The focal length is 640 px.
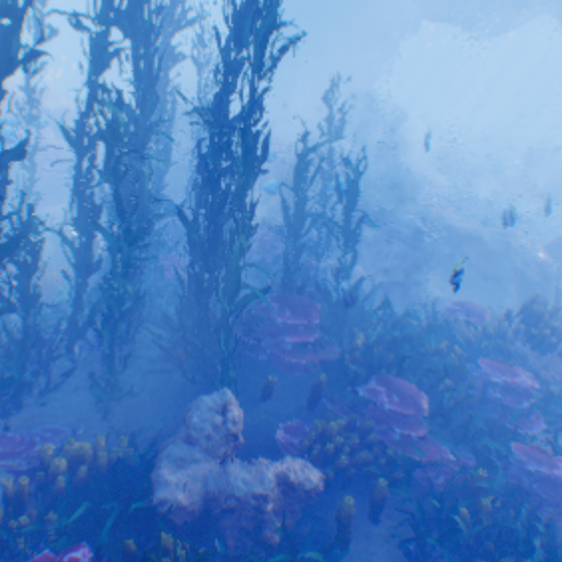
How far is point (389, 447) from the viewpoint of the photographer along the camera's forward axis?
985cm

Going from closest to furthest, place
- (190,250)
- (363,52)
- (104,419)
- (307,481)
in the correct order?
(307,481) → (104,419) → (190,250) → (363,52)

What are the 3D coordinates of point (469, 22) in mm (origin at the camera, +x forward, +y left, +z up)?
(36317, -10857, 15150)

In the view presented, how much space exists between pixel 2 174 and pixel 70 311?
2892 mm

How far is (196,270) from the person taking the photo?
33.0 ft

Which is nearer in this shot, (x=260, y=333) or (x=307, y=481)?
(x=307, y=481)

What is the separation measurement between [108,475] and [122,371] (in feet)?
7.76

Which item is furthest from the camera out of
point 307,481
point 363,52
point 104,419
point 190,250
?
point 363,52

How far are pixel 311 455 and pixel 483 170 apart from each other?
4248 centimetres

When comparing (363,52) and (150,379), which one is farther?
(363,52)

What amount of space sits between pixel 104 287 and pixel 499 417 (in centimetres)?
690

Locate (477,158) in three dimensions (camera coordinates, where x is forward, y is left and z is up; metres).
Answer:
(50.32, -15.19, 9.89)

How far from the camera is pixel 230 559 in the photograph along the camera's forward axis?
8.34 meters

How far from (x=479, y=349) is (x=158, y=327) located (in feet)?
21.4

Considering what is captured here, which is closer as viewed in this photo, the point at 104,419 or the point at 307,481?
the point at 307,481

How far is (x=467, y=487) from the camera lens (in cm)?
977

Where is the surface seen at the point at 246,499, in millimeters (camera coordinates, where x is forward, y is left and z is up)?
(8512, 484, -2702)

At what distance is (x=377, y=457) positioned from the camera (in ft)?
32.0

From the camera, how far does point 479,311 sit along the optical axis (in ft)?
47.6

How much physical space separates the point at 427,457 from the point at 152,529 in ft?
14.4

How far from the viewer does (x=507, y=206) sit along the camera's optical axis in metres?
12.7

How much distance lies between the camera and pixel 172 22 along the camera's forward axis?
13003 millimetres

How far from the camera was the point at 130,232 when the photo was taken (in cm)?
947
